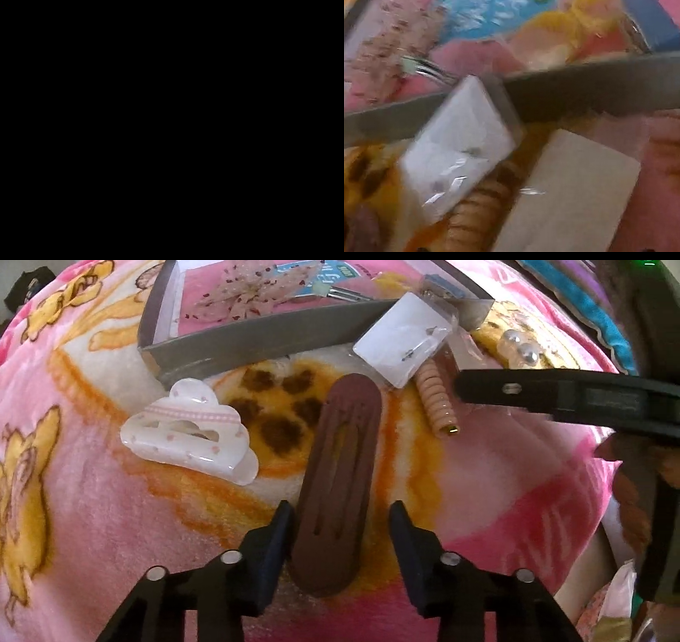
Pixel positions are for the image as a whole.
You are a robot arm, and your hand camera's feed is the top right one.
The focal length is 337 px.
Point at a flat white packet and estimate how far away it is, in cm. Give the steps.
Location: (561, 231)
Endpoints: (515, 203), (609, 245)
Size in the image = √((609 - 515)² + (245 - 203)²) = 103 px
Physical size ≈ 3.9 cm
Distance = focal length · physical size / size in the image = 337 · 3.9 / 103 = 12.8 cm
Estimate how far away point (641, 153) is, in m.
0.144
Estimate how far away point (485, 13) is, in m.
0.228
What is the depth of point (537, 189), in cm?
13.1
